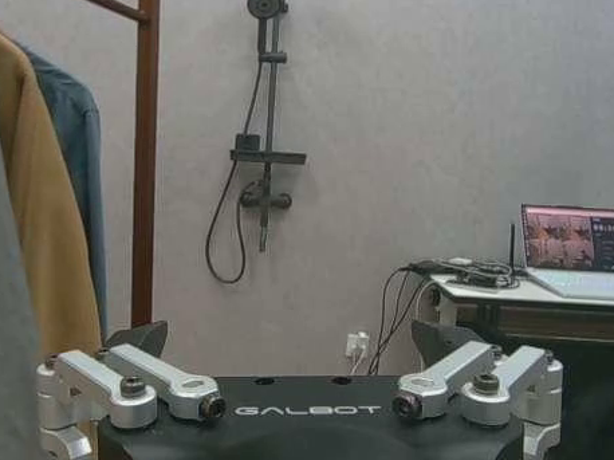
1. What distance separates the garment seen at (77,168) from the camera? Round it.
69 cm.
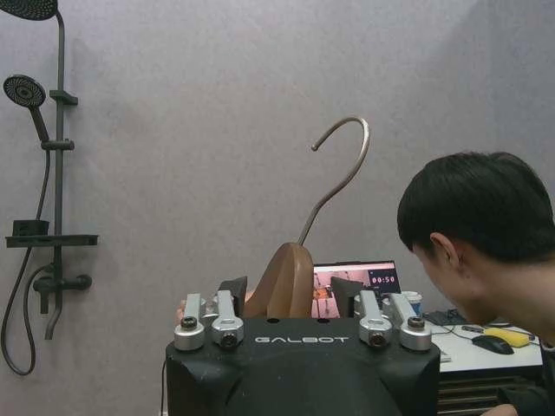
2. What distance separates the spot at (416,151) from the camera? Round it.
142 cm.
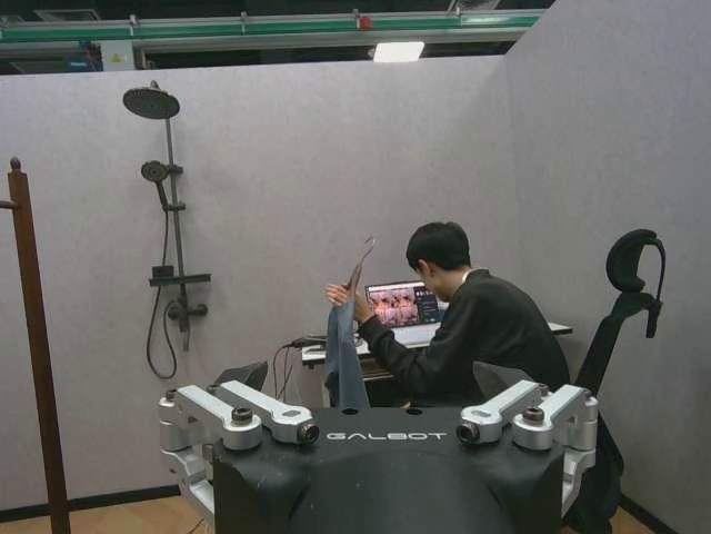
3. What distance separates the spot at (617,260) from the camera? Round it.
105 cm.
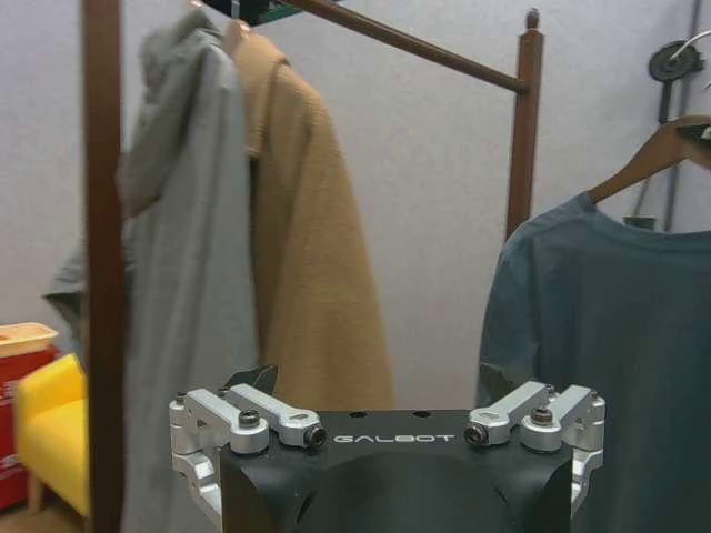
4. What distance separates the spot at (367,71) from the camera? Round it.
138 cm.
